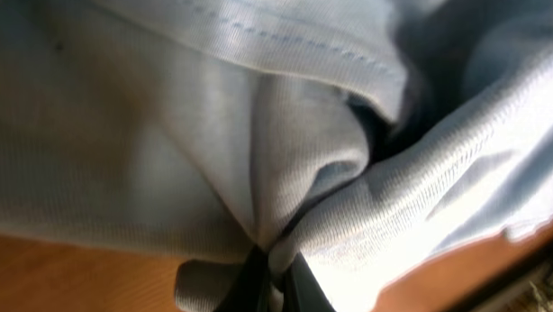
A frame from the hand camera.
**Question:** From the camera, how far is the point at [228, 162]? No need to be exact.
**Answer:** ~4 in

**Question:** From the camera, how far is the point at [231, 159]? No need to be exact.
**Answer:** ~4 in

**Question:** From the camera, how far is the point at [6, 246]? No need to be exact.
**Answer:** ~3 in

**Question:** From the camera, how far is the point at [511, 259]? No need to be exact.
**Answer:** ~13 in

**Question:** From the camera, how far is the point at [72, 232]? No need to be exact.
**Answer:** ~4 in

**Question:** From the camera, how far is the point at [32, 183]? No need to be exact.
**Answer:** ~3 in

